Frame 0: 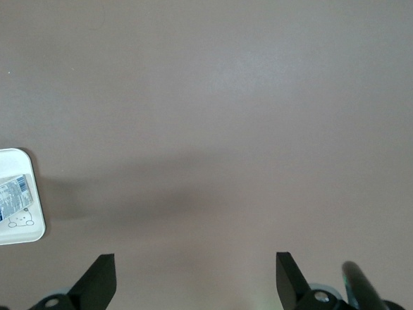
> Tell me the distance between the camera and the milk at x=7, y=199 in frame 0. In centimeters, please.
55.4
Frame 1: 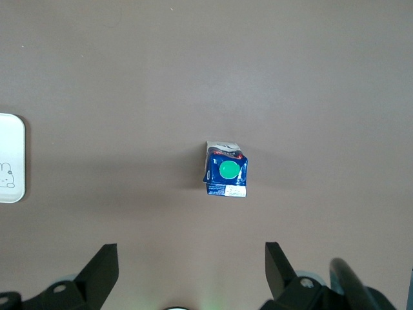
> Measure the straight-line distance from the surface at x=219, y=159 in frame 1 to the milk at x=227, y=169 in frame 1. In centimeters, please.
2.2
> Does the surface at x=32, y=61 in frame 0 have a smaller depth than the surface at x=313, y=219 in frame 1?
yep
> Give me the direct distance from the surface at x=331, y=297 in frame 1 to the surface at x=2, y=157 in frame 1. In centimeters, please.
74.9
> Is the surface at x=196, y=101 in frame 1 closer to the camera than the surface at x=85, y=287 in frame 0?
nope
